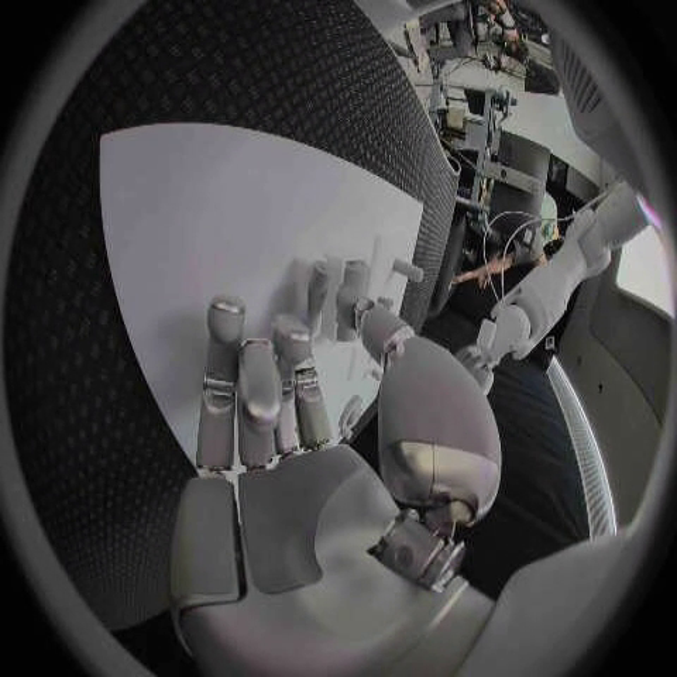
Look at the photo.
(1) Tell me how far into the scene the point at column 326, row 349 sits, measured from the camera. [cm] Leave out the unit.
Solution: 20.8
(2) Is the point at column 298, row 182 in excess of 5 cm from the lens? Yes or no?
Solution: Yes
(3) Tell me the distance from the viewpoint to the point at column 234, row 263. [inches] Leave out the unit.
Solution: 3.9
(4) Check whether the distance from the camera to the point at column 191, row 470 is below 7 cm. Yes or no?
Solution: No
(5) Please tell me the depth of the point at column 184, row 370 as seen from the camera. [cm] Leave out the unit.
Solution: 9.5
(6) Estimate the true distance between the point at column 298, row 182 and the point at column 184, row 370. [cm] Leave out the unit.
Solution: 12.1
